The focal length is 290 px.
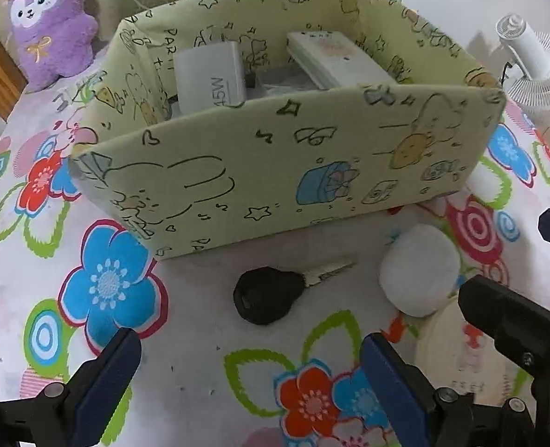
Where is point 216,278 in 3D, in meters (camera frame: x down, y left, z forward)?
(0.032, 0.034, 0.159)

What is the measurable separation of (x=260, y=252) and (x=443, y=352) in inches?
4.89

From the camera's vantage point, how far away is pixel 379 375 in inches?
3.50

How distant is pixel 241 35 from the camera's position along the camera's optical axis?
183mm

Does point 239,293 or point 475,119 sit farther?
point 239,293

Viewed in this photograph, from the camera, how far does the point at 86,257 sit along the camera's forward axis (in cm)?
16.6

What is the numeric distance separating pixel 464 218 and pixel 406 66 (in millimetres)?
116

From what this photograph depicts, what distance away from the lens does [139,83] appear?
0.473ft

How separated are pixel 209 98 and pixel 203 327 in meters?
0.147

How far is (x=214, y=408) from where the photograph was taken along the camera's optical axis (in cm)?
12.6

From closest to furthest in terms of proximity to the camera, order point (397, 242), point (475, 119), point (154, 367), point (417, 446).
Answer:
point (417, 446) < point (475, 119) < point (154, 367) < point (397, 242)

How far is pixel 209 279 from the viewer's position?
0.523ft

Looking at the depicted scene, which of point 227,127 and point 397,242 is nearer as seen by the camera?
point 227,127

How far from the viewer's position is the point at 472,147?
12.4 centimetres

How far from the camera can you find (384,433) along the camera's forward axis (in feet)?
0.384

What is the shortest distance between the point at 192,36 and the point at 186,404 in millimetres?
243

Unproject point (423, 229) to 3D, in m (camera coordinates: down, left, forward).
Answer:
(0.002, -0.090, 0.156)

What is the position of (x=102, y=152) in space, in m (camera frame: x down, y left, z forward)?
(-0.025, 0.055, 0.079)

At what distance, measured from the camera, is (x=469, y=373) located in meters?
0.121

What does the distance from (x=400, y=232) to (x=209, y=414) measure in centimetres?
15.8

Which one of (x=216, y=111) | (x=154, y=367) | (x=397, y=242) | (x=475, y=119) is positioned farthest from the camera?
(x=397, y=242)

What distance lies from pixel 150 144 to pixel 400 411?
4.60 inches

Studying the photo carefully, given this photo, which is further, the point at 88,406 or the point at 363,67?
the point at 363,67
